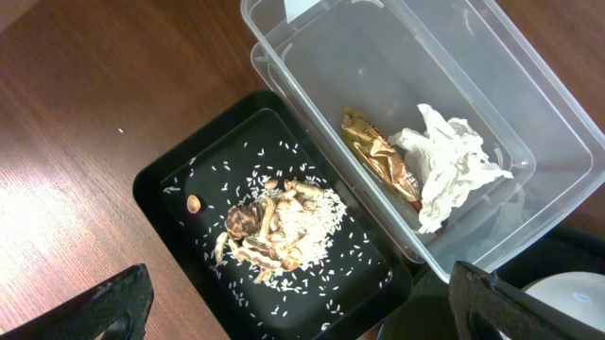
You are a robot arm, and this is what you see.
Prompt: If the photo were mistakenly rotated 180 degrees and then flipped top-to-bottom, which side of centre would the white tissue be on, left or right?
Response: Left

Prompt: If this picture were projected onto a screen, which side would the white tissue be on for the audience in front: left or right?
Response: Right

